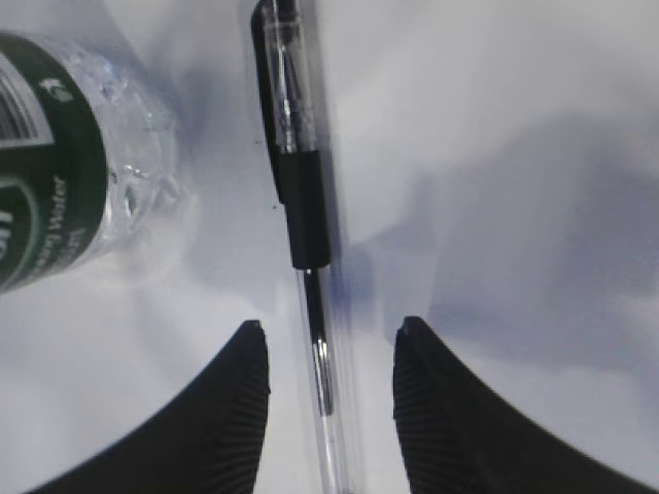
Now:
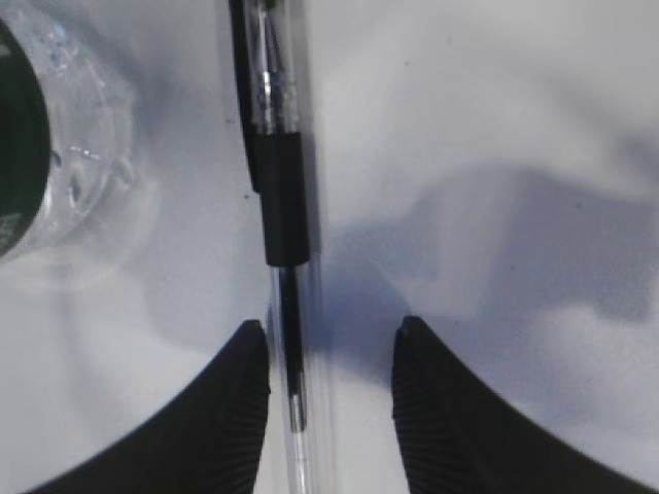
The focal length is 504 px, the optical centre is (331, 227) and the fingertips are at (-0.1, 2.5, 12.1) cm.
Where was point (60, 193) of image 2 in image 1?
[118, 207]
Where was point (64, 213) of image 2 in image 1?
[122, 223]
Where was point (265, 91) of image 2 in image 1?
[285, 116]
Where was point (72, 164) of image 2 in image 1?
[126, 181]
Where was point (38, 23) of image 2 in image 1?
[90, 64]
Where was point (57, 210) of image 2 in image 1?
[116, 221]
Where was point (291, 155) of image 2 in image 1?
[310, 171]
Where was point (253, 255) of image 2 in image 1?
[283, 257]
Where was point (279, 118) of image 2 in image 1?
[299, 139]
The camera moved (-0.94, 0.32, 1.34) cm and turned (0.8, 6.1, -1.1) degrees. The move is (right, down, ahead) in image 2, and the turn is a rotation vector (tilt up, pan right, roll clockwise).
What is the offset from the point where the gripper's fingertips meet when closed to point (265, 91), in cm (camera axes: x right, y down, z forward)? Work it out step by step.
In image 1: (285, 116)
Lens distortion: small
Corrected for the turn = (285, 116) rotated by (-0.8, -6.1, 1.1) degrees = (232, 120)
Shift in x = 232 - 265 = -33 px
Pixels from centre = 232 - 331 = -99 px
Depth = (focal length * move right - pixels from centre * move ahead) / shift = (504 * (-0.94) - (-99) * 1.34) / (-33) = (-473.76 - (-132.66)) / (-33) = -341.1 / (-33) = 10.3 cm
Right of the camera = (x - centre x) * depth / focal length = (265 - 331) * 10.3 / 504 = -1.3 cm
Down from the camera = (y - centre y) * depth / focal length = (91 - 227) * 10.3 / 504 = -2.8 cm
Offset = (right, down, depth) - fingertips = (-1.3, -2.8, 10.3) - (-0.1, 2.5, 12.1) = (-1.2, -5.3, -1.8) cm
Between the fingers? no
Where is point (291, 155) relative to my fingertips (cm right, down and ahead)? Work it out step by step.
In image 1: (310, 171)
Lens distortion: small
Corrected for the turn = (310, 171) rotated by (-0.8, -6.1, 1.1) degrees = (257, 177)
Shift in x = 257 - 291 = -34 px
Pixels from centre = 257 - 331 = -74 px
Depth = (focal length * move right - pixels from centre * move ahead) / shift = (504 * (-0.94) - (-74) * 1.34) / (-34) = (-473.76 - (-99.16)) / (-34) = -374.6 / (-34) = 11.0 cm
Right of the camera = (x - centre x) * depth / focal length = (291 - 331) * 11.0 / 504 = -0.9 cm
Down from the camera = (y - centre y) * depth / focal length = (155 - 227) * 11.0 / 504 = -1.6 cm
Offset = (right, down, depth) - fingertips = (-0.9, -1.6, 11.0) - (-0.1, 2.5, 12.1) = (-0.8, -4.1, -1.1) cm
Between the fingers? no
